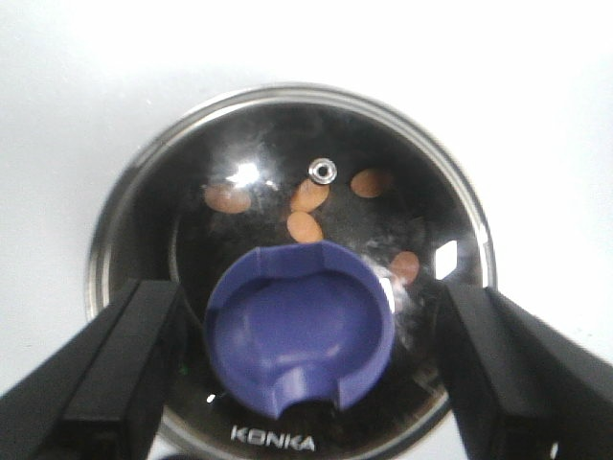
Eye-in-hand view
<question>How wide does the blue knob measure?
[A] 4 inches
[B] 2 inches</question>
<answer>B</answer>
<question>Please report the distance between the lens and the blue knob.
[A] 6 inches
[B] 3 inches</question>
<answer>A</answer>
